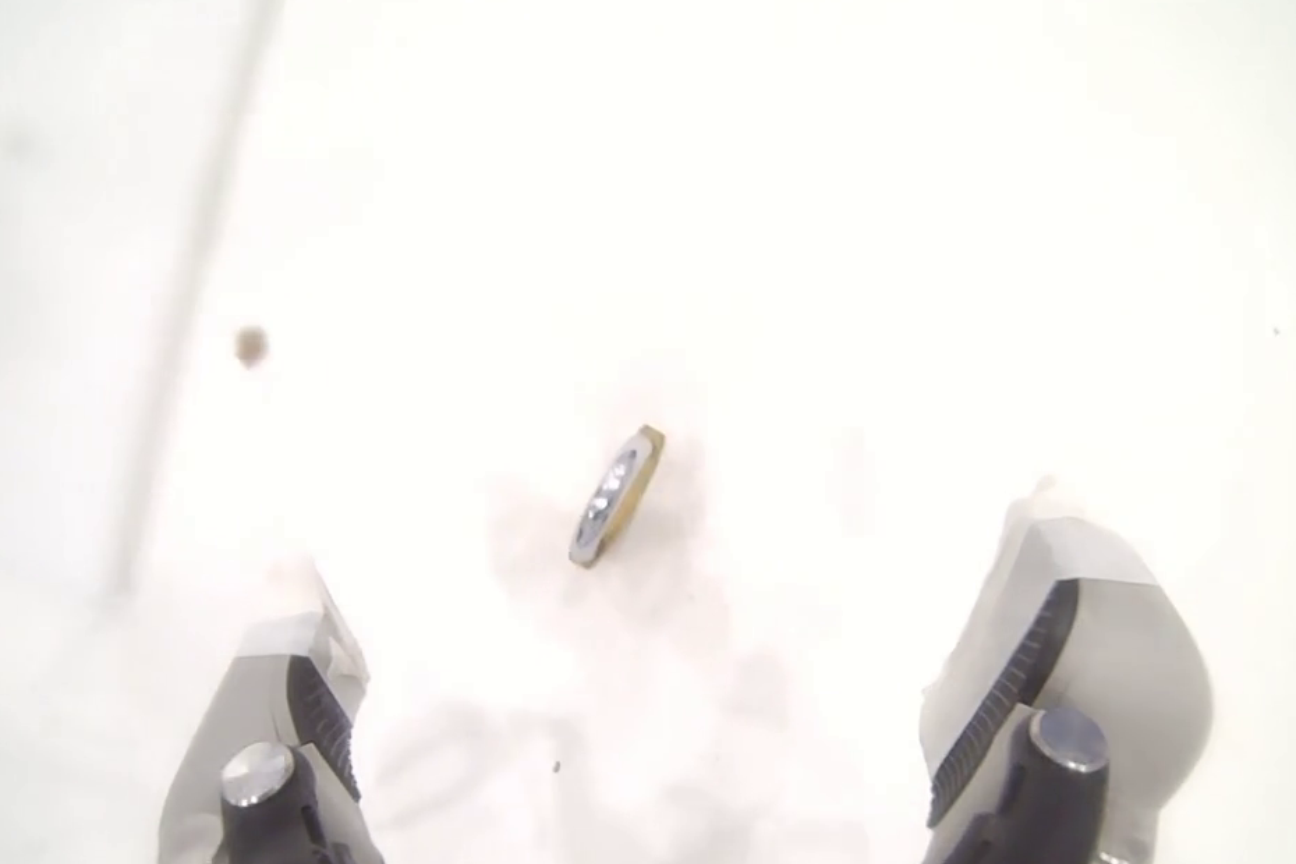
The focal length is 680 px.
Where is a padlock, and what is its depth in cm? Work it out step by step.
Location: (618, 495)
Edge pixels: (579, 564), (654, 429)
Span in pixels = √((654 - 579)² + (564 - 429)²) = 154 px
True span ≈ 5.2 cm
Distance from the camera = focal length × true span / span in pixels = 680 × 5.2 / 154 = 23.0 cm
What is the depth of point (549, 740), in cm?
23.8
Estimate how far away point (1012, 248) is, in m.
0.222
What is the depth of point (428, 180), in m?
0.221
